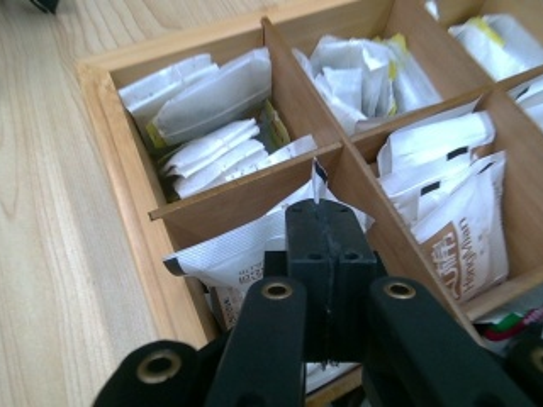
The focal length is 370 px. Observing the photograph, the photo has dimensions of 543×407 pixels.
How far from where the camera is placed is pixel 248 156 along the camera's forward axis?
0.153 meters

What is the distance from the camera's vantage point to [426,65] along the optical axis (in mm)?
172

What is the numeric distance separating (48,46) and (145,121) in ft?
0.530

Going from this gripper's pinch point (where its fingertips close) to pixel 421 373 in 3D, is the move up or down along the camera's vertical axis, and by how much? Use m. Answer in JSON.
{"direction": "down", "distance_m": 0.017}

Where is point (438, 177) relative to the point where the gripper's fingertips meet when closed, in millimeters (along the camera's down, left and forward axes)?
(-17, -51, 27)

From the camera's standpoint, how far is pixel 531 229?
148 millimetres

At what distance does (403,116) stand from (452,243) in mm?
52

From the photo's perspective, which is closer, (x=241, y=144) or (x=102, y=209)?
(x=241, y=144)

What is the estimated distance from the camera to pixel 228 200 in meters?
0.129

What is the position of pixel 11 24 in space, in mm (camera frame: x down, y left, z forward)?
(-126, 183, 265)

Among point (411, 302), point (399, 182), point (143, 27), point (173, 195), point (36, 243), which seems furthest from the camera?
point (143, 27)

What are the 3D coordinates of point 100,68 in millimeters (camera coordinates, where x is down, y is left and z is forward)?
(-53, 67, 147)

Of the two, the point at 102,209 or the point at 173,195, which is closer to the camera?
the point at 173,195

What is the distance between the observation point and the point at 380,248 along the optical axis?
0.422 ft

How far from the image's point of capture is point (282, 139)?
0.175m

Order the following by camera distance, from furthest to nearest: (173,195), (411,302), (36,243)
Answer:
(36,243) > (173,195) > (411,302)

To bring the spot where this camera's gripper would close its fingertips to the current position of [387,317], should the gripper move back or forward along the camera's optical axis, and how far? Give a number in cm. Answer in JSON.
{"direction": "back", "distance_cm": 5.0}

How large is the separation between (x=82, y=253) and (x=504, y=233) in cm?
20.4

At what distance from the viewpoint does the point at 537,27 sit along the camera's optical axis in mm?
183

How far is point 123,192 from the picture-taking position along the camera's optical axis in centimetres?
12.3

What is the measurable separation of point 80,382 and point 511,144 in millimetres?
210

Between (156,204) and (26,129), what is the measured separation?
6.22 inches

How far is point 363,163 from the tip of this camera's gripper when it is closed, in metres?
0.032

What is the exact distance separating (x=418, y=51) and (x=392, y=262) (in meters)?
0.109

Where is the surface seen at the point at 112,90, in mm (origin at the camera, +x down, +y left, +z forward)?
(-43, 60, 142)

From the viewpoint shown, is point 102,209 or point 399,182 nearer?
point 399,182

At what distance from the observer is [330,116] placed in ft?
0.447
